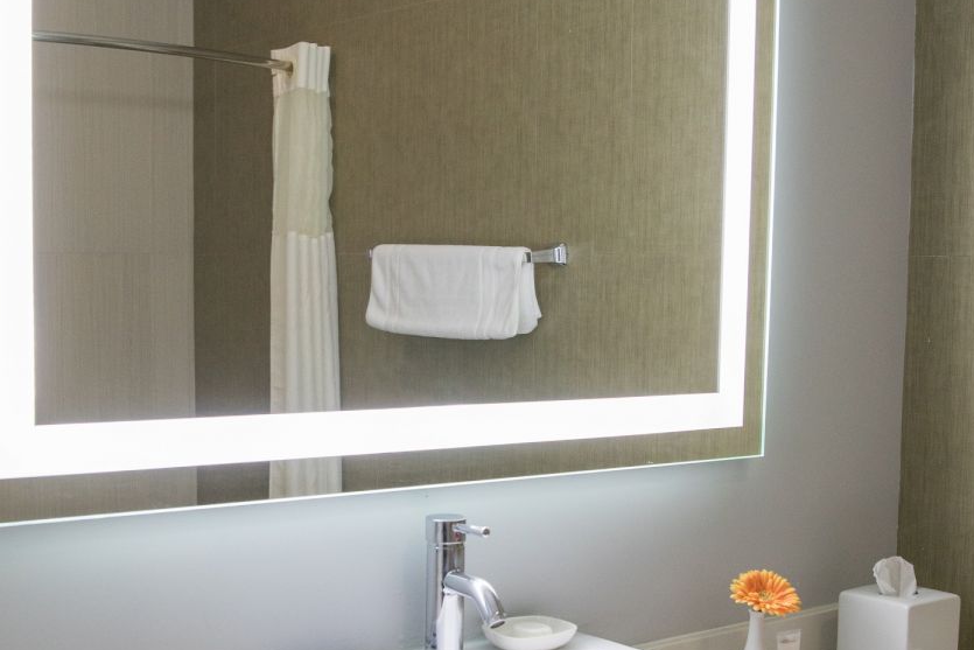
Depth reading at the tissue box? No need to be exact. Answer: 2.6 metres
I'd like to know which is nearer the camera: the white soap dish or the point at (904, 127). Answer: the white soap dish
Where along the depth axis is the point at (75, 535), counting from the camera? No need to be exact. Answer: 2.1 metres
How far away does the point at (607, 571) sit from the point where this was shot? No need to be exact. Answer: 2.6 metres
Can you estimate how far the point at (75, 535) is from the white soap dish near (532, 634)? No need to be exact. Answer: 0.6 metres
If I'm looking through this camera, how far away is the point at (502, 34)? No need to be exact. Answer: 2.4 metres
